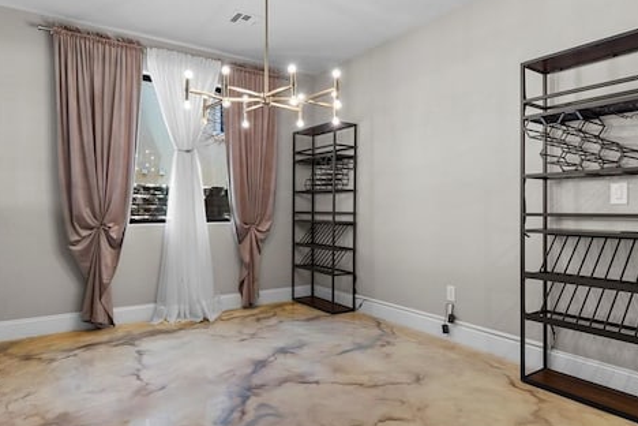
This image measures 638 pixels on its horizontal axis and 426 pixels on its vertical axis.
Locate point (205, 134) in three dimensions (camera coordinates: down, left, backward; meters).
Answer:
(-0.78, 1.14, -4.26)

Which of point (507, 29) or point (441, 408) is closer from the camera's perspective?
point (441, 408)

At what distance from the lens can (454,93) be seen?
3.46m

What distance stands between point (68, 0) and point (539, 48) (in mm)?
3418

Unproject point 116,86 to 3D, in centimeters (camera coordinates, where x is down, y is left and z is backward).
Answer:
(-110, 177, -367)

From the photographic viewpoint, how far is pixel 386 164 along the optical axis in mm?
4089

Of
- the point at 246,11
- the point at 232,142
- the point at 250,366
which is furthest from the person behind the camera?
the point at 232,142

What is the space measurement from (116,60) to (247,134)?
1.37 m

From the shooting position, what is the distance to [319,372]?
9.19 ft

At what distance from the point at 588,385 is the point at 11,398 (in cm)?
324

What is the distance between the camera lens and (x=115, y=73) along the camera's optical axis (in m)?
3.67

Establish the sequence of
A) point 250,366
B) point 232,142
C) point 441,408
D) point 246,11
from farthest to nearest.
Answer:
point 232,142 → point 246,11 → point 250,366 → point 441,408

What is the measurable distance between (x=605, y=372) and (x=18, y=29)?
188 inches

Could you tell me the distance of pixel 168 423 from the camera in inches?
82.3

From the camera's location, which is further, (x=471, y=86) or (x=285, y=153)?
(x=285, y=153)

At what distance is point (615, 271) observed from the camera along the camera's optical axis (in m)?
2.55

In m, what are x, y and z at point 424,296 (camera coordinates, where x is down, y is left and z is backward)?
(0.71, -0.89, -3.71)

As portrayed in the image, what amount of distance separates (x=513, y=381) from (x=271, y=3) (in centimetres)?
311

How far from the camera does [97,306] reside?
3.55 meters

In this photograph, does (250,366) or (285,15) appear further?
(285,15)

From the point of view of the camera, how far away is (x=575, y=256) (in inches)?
107

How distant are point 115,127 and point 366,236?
8.29 ft

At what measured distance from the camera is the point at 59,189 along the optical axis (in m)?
3.55
